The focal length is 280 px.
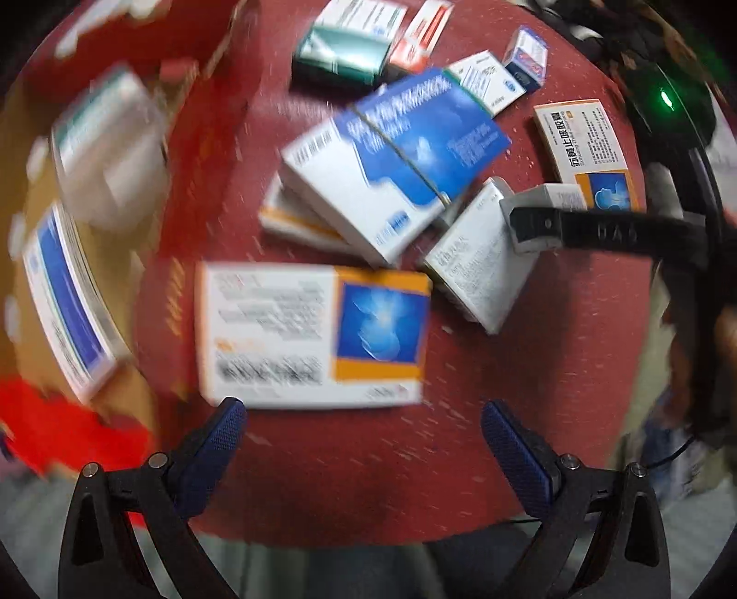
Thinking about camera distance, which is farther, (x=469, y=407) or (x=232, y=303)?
(x=469, y=407)

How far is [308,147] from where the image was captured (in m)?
0.122

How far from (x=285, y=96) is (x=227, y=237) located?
4.27 inches

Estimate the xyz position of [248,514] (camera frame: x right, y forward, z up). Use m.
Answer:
(-0.095, 0.168, -0.163)

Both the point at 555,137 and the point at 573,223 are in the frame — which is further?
the point at 555,137

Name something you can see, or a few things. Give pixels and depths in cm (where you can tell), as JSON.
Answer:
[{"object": "large blue-and-white box", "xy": [396, 161], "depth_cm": 13.3}, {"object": "blue-striped white box", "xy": [65, 300]}, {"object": "orange-and-blue panel", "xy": [382, 324], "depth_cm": 15.7}, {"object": "clear-wrapped pack", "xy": [106, 148]}, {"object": "red round table", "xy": [369, 484], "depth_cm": 18.6}, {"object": "red-and-cardboard carton", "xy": [194, 152]}]

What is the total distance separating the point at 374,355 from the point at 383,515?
0.150 m

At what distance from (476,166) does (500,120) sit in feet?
0.344

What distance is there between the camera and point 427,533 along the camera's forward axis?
204mm

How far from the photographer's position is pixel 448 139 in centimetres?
13.9

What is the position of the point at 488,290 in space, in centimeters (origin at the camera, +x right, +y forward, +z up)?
(8.2, 17.8, 1.4)

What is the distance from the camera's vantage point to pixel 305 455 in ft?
0.571

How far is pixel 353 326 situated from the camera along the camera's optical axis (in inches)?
6.05

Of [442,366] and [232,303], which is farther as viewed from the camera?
[442,366]

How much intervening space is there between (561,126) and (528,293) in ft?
0.559

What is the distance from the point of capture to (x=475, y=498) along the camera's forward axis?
0.694 ft

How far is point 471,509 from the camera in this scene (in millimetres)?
213

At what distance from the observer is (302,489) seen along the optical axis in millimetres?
176
